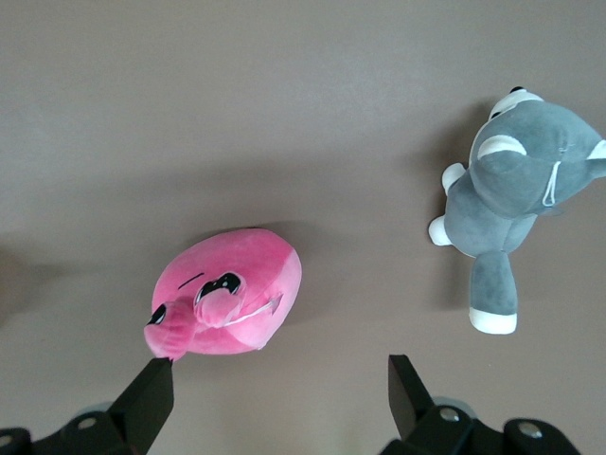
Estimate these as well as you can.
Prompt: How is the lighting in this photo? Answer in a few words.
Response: Soft and somewhat dim, with blurry shadows.

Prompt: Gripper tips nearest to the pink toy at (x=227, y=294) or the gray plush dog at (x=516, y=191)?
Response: the pink toy

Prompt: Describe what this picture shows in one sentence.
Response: A pink plush toy and a gray and white plush animal lie on a plain light surface, with two black gripper fingers at the bottom edge.

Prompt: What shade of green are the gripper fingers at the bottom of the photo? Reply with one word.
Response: Black

